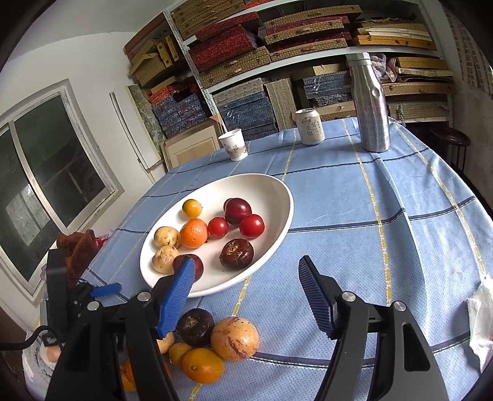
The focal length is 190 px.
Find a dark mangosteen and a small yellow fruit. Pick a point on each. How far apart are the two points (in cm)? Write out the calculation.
Dark mangosteen: pixel (236, 253), depth: about 21.3 cm
Small yellow fruit: pixel (192, 208), depth: about 33.8 cm
Offset across the image: about 10.4 cm
Depth offset = 33.8 - 21.3 = 12.5 cm
Distance = sqrt(offset across the image^2 + depth offset^2) = sqrt(10.4^2 + 12.5^2) = 16.3 cm
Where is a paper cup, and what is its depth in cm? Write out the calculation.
Pixel: (233, 144)
Opposite edges: (225, 150), (244, 140)
Apparent size = sqrt((244 - 225)^2 + (150 - 140)^2) = 21 px
Real size: about 6.1 cm
Distance from the camera = focal length * real size / apparent size = 190 * 6.1 / 21 = 55.2 cm
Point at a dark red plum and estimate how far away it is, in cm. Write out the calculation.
Pixel: (238, 211)
Opposite edges: (225, 218), (245, 201)
Apparent size = sqrt((245 - 225)^2 + (218 - 201)^2) = 26 px
Real size: about 3.9 cm
Distance from the camera = focal length * real size / apparent size = 190 * 3.9 / 26 = 28.5 cm
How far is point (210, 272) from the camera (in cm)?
23.3
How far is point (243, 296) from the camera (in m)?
0.198
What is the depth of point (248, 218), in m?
0.246
